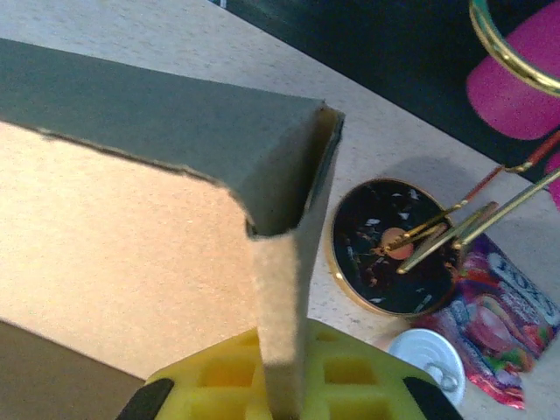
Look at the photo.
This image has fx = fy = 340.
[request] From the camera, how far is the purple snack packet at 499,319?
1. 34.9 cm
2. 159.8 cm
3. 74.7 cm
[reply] 1
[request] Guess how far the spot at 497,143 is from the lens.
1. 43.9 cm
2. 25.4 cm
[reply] 1
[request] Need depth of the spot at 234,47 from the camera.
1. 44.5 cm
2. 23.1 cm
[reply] 1
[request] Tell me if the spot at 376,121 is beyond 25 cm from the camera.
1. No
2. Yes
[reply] 2
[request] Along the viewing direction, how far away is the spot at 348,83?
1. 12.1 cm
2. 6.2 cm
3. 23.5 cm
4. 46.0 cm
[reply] 4
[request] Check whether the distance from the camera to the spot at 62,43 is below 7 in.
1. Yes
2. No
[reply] 2
